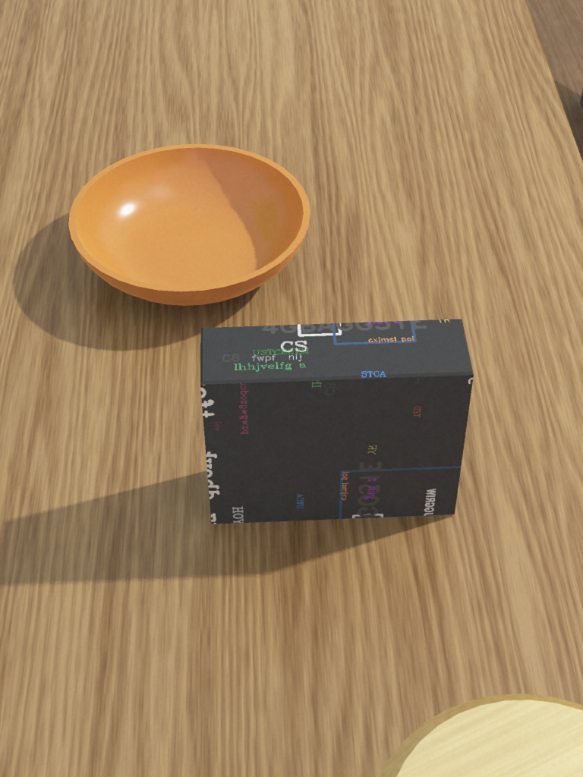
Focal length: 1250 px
Looking at the bowl seen at [190, 223] and the box seen at [334, 419], the one further back is the bowl.
From the lens, pixel [380, 457] is about 0.439 metres away.
The actual distance between the box seen at [334, 419] and the bowl seen at [190, 223] is close to 0.192 metres.
The distance between the lens and pixel [404, 356] is 0.417 metres.
From the lens, pixel [234, 442] is about 0.430 metres away.
